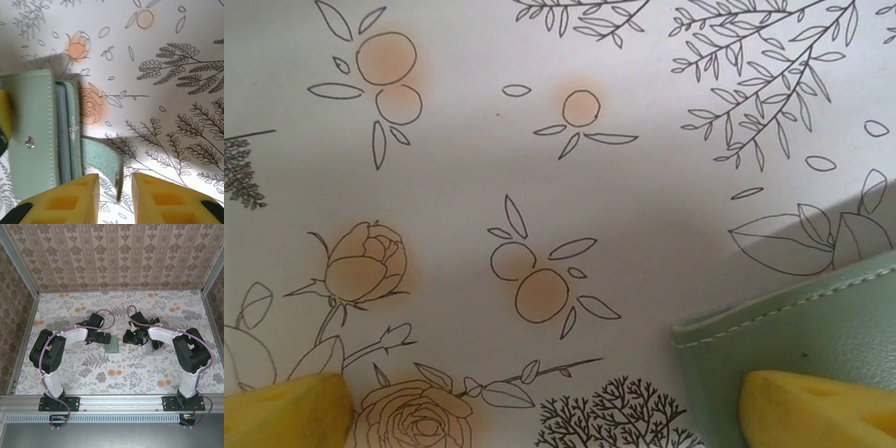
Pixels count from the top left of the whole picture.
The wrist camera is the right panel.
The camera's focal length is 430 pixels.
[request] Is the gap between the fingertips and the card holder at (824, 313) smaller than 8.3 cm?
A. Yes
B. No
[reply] A
